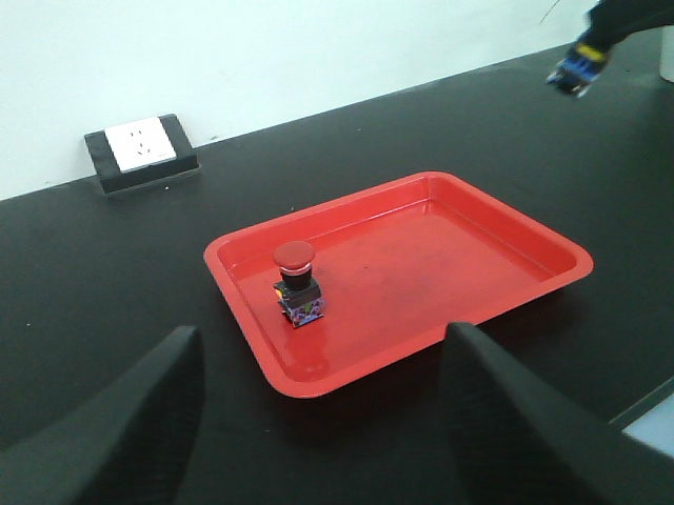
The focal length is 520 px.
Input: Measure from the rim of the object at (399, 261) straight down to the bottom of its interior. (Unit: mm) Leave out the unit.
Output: 31
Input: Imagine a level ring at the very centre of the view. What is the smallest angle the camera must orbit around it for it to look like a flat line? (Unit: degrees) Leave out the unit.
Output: 35
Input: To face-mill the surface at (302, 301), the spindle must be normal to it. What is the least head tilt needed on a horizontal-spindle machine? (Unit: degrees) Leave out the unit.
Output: 4
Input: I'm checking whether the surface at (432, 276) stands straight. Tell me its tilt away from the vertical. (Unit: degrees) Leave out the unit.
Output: 89
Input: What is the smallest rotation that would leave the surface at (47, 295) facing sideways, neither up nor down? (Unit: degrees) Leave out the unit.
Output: 90
